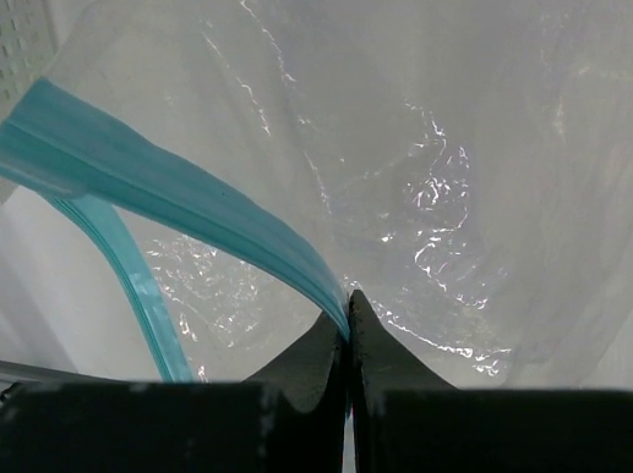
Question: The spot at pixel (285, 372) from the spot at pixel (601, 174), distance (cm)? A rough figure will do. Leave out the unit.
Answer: 24

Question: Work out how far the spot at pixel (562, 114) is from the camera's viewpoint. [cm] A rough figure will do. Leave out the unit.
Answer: 25

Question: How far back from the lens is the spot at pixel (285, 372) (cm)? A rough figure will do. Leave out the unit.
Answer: 9

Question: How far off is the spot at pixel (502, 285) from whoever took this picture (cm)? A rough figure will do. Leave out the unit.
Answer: 32

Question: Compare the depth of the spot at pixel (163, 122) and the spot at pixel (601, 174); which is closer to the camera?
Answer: spot at pixel (601, 174)

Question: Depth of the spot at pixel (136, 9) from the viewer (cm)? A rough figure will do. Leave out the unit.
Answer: 31

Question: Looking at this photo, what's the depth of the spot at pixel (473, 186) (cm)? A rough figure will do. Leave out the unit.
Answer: 30

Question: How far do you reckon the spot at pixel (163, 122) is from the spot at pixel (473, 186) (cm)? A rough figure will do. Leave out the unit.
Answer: 21

